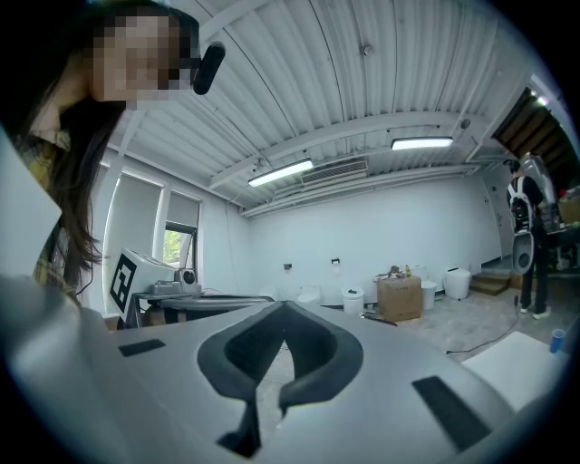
Operator: Give me the range from the camera to the surface at [365, 217].
A) 9 ft
B) 4 ft
Robot: A) 9 ft
Operator: What is the depth value of the surface at [232, 258]?
A) 3 ft
B) 5 ft
C) 10 ft
D) 18 ft
Robot: C) 10 ft
Operator: Quick one: depth of the surface at [285, 168]?
A) 6 ft
B) 10 ft
Robot: A) 6 ft
Operator: What's the straight distance from the surface at [168, 222] over to the surface at [245, 145]?
A) 6 ft
B) 11 ft
C) 3 ft
Robot: A) 6 ft
Operator: how far between the surface at [280, 220] and the surface at [365, 217]
A) 7 ft
B) 4 ft
C) 2 ft
Robot: A) 7 ft
